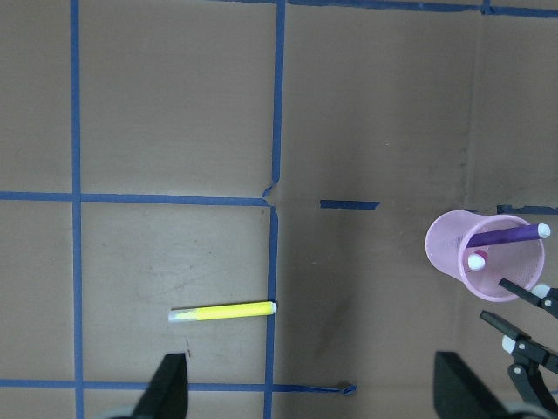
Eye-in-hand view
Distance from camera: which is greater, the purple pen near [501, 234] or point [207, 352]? Point [207, 352]
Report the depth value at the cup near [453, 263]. 16.5 in
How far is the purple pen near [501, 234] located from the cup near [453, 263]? 2.2 in
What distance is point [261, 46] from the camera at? 18.7 in
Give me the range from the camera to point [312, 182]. 19.4 in
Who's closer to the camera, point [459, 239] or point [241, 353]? Point [459, 239]
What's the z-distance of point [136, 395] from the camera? 20.1 in
